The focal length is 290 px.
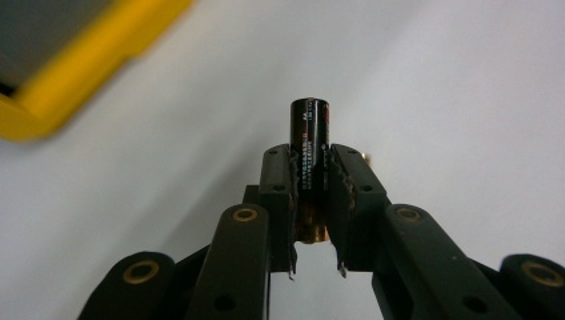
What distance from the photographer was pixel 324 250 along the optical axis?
153 millimetres

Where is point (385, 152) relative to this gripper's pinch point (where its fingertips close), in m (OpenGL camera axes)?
(0.050, 0.012, -0.053)

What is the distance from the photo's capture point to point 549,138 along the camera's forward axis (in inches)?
6.75

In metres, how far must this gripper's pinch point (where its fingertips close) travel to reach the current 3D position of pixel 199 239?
0.07

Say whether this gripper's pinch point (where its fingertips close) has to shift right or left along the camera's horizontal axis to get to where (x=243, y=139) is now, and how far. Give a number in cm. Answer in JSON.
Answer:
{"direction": "left", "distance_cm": 3.2}

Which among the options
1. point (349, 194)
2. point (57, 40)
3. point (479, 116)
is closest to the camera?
point (349, 194)

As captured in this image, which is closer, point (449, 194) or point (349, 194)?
point (349, 194)

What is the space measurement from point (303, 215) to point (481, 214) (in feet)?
0.42

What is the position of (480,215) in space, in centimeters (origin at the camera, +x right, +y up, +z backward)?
(11.0, -3.1, -16.0)

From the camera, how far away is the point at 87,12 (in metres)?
0.15

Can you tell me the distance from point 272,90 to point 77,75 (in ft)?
0.34

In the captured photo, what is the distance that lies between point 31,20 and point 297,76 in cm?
13.1

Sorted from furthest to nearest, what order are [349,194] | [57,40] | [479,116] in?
[479,116]
[57,40]
[349,194]

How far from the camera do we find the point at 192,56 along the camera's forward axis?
0.584 ft

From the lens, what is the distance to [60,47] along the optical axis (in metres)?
0.15

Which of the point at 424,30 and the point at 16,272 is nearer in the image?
the point at 16,272

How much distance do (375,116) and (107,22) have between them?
158 mm

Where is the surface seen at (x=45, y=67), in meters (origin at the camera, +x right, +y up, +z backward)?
(-0.121, 0.048, -0.147)

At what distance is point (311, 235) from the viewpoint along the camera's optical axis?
0.09 m

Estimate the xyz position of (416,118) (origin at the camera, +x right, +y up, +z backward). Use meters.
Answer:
(0.080, 0.025, -0.172)

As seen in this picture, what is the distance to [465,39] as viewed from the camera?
18.6cm

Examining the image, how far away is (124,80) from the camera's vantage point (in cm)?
17.3

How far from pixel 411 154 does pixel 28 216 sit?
21.3 cm

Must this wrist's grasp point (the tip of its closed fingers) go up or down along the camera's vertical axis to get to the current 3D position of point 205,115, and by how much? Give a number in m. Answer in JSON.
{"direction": "up", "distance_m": 0.034}

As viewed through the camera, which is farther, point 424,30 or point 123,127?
point 424,30

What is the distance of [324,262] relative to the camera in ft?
0.50

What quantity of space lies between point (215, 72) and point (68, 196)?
0.11m
